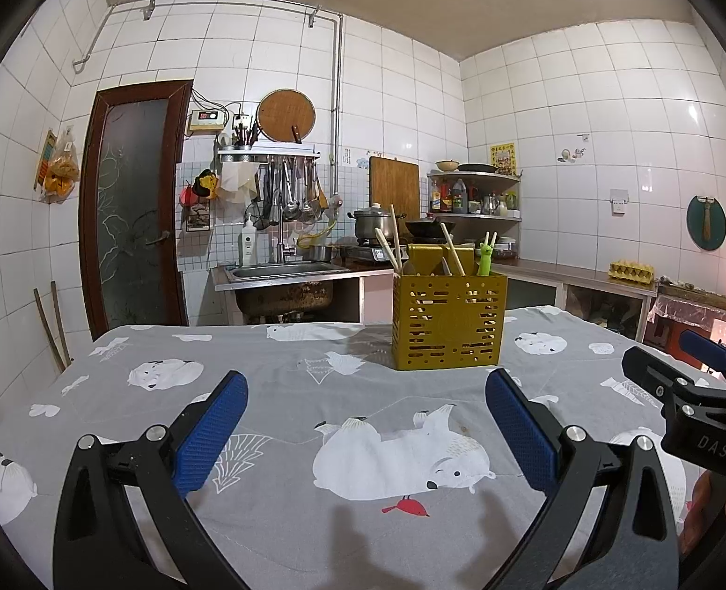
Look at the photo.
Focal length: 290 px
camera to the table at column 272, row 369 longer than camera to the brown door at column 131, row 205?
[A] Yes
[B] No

B

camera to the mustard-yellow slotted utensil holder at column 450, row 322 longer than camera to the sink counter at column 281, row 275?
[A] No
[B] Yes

A

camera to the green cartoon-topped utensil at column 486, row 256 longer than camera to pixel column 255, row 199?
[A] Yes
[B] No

B

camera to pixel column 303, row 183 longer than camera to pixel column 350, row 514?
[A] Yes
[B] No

A

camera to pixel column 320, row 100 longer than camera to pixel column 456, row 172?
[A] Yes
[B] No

B

